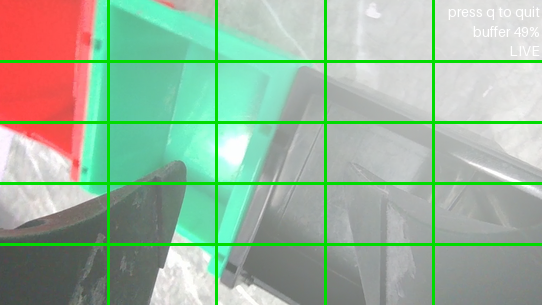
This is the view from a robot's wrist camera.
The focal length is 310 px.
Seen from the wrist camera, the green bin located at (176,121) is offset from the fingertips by 8.1 centimeters left.
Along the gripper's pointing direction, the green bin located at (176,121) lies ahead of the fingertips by 9.7 centimeters.
